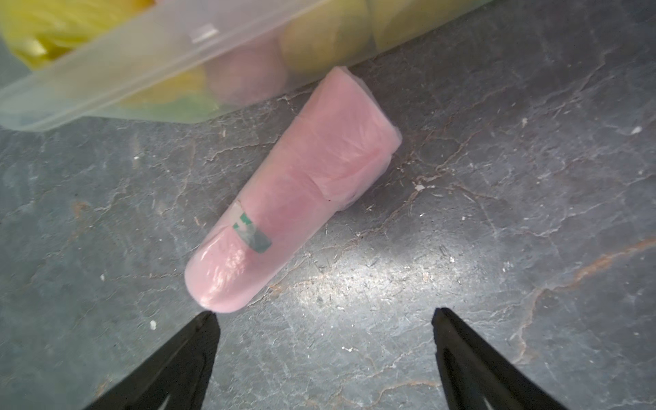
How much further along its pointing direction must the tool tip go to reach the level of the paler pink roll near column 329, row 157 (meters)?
0.04 meters along the approach axis.
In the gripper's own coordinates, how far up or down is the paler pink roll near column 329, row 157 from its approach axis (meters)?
You'd move 0.06 meters up.
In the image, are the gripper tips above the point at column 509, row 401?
Yes.
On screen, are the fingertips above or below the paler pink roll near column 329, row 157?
In the frame, the fingertips are below the paler pink roll near column 329, row 157.
